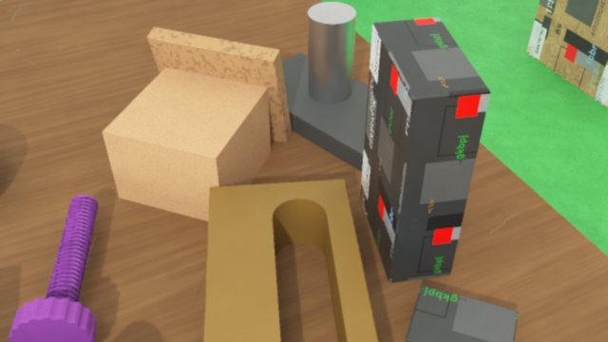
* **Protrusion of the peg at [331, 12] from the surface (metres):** 0.063 m
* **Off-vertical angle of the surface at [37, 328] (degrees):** 0°
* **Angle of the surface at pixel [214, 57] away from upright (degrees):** 13°
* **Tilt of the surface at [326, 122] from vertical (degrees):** 90°
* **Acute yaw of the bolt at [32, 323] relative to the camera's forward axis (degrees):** 5°
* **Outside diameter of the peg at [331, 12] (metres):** 0.032 m
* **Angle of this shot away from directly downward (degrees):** 50°
